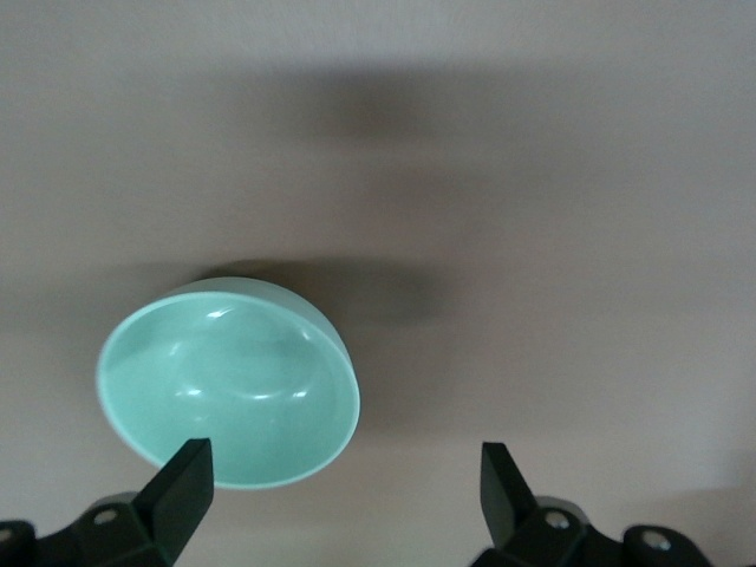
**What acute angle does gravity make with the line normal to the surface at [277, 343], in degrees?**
4

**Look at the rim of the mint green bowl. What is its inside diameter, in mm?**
129

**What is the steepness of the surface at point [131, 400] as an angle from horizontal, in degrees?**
67

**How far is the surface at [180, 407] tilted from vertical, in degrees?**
35

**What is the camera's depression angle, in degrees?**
62

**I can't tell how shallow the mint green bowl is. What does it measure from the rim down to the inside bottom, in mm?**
47

